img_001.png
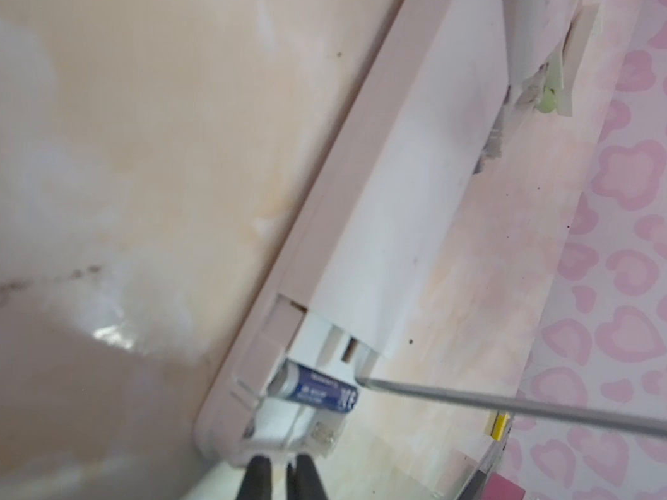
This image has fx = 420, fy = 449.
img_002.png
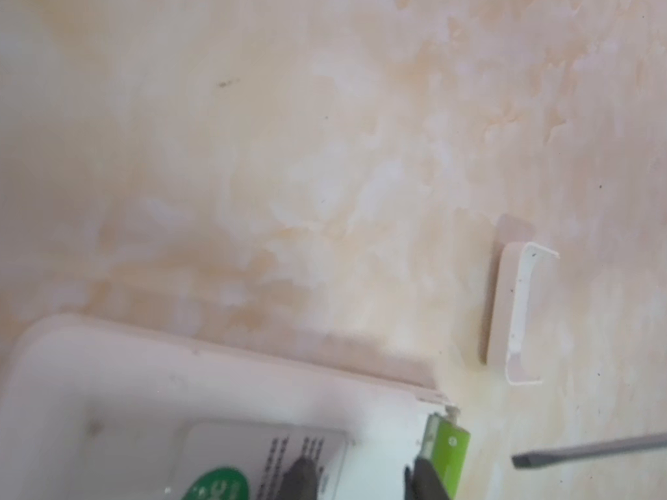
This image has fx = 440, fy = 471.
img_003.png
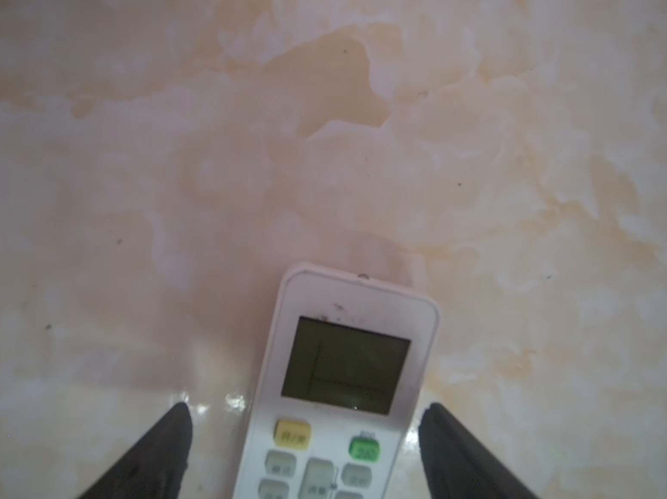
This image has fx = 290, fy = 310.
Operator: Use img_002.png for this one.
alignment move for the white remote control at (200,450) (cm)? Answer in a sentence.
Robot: Adjust 2.9cm to the left and 1.6cm up.
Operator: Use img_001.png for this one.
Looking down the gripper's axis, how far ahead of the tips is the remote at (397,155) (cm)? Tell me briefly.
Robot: Estimated 3.2cm.
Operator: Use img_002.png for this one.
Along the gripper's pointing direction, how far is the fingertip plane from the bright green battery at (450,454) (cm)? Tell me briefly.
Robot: About 3.3cm, forward only.
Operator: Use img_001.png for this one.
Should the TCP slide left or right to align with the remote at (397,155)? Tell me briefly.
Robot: Right, no doubt.
